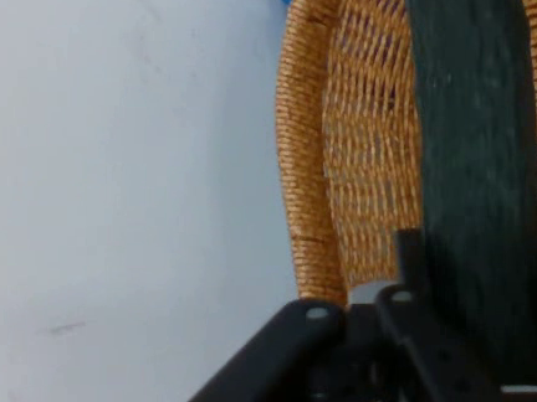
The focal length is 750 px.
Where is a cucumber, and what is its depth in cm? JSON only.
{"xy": [471, 112], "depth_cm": 17.2}
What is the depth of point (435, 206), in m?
0.176
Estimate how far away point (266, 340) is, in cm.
13.5
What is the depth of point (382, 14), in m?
0.330
